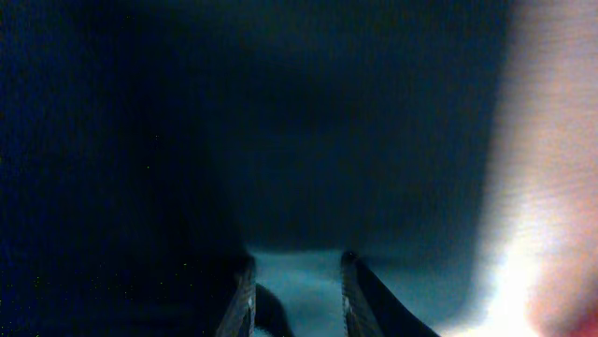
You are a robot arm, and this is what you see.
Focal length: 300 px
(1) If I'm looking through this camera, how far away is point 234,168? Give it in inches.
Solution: 4.2 inches
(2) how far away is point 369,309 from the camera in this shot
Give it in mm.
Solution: 63 millimetres
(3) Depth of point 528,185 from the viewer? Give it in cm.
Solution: 12.7 centimetres
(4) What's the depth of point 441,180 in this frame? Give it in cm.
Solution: 12.1 centimetres
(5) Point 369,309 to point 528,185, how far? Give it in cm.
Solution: 10.8 centimetres
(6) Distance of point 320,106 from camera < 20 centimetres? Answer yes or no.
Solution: Yes
